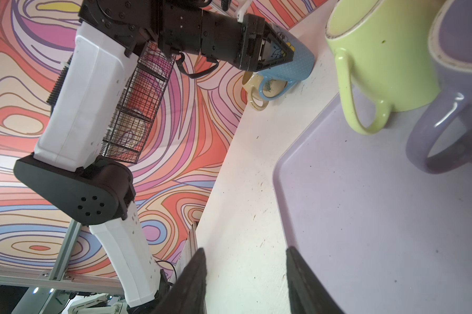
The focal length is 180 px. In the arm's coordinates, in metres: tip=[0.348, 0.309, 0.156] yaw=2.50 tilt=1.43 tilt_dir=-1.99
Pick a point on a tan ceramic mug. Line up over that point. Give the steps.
Tan ceramic mug: at (253, 86)
Spot straight below the gripper: (382, 291)
Gap right in the image ~ -0.034 m
Gap up in the image ~ 0.359 m
Image right, in the arm's axes = (cos(yaw), sin(yaw)) = (cos(2.50), sin(2.50)) = (-0.801, 0.598)
Image up, in the arm's axes = (-sin(yaw), cos(yaw)) = (-0.598, -0.801)
Move = gap right * image right + gap up * image up = -0.034 * (-0.801, 0.598) + 0.359 * (-0.598, -0.801) = (-0.187, -0.308) m
New position = tip + move = (0.348, 0.309) + (-0.187, -0.308) = (0.161, 0.001) m
Length of the move = sqrt((-0.187)**2 + (-0.308)**2) = 0.360 m
Lined up before moving (within 0.02 m)? 0.360 >= 0.02, so no
